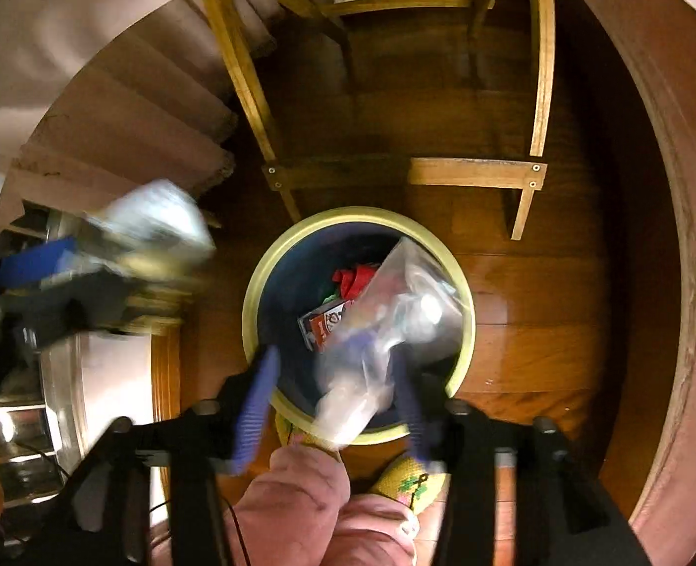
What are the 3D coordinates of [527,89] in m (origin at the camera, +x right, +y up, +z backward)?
(0.401, 0.415, -0.485)

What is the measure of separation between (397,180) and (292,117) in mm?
387

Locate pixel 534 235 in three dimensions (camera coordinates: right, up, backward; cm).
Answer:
(33.0, 8.0, -46.2)

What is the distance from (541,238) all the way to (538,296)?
10.2 centimetres

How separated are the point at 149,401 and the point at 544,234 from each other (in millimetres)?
893

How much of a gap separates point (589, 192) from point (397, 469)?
2.025ft

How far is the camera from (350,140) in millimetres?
585

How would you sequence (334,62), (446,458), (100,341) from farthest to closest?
(334,62) → (100,341) → (446,458)

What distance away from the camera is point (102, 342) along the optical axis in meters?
0.44

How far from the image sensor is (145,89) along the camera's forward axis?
0.36m

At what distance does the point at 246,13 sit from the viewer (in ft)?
1.58

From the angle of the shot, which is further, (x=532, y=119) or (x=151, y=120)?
(x=151, y=120)

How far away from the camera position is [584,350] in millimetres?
420

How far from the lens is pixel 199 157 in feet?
1.64

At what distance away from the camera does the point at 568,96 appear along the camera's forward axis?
0.45 m

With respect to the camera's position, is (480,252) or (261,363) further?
(480,252)

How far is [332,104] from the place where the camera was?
60.4cm
